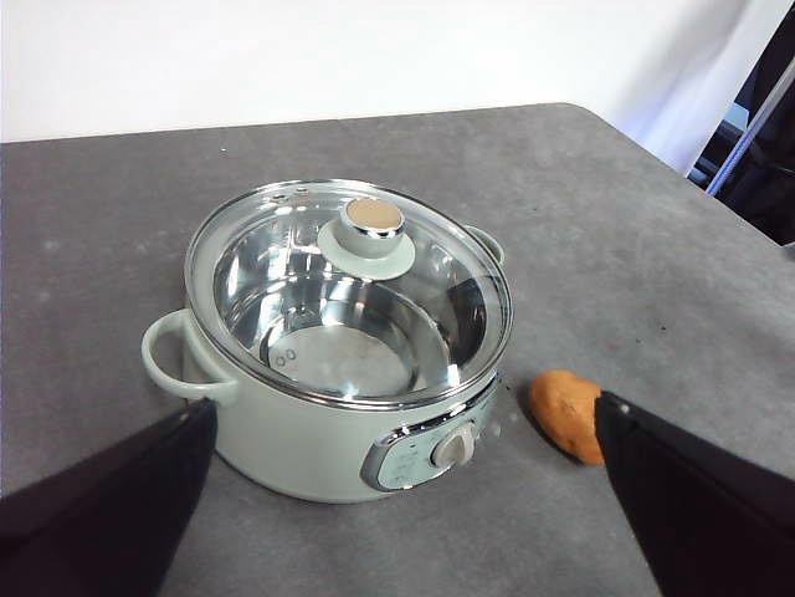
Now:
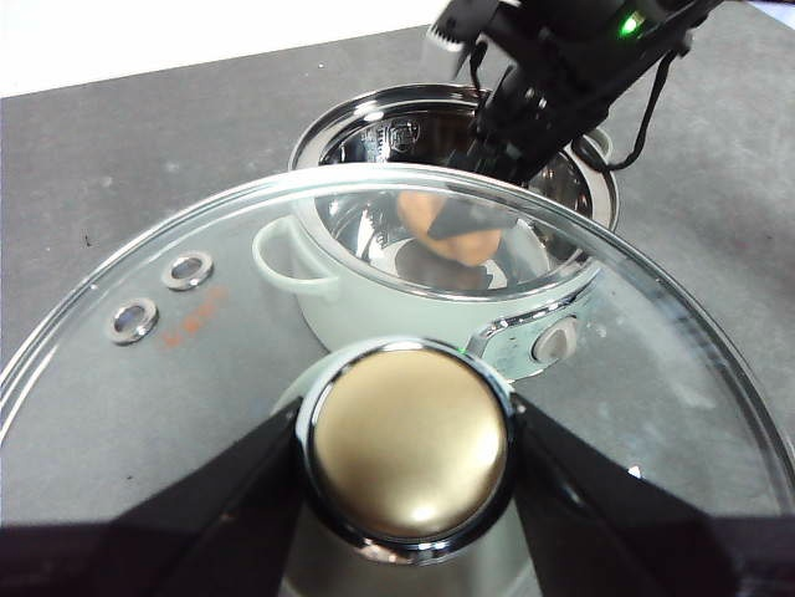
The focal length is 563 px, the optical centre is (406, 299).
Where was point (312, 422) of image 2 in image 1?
moved
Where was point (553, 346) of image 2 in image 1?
[452, 451]
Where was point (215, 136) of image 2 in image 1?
[103, 214]
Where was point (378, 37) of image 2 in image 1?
[283, 128]
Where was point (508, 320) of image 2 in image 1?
[410, 427]
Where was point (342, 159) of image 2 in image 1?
[244, 252]
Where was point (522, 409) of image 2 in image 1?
on the gripper
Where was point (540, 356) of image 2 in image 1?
[439, 461]
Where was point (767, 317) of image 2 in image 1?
hidden
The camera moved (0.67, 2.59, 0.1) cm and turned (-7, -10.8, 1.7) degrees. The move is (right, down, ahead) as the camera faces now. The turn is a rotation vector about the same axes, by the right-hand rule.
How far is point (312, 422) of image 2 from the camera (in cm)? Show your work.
Same point in image 1: it moved, so can't triangulate
Estimated depth ≈ 11.0 cm
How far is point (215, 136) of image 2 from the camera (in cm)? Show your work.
Same point in image 1: (103, 214)
Lens distortion: small
Without the rotation = (103, 214) rotated by (7, 10.8, -1.7) degrees = (220, 159)
Shift in y = 159 - 136 = 23 px
Pixels from centre = 159 - 299 = -140 px
Depth = (focal length * move down - pixels from centre * move ahead) / shift = (563 * 2.59 - (-140) * 0.1) / 23 = (1458.17 - (-14)) / 23 = 1472.17 / 23 = 64.0 cm
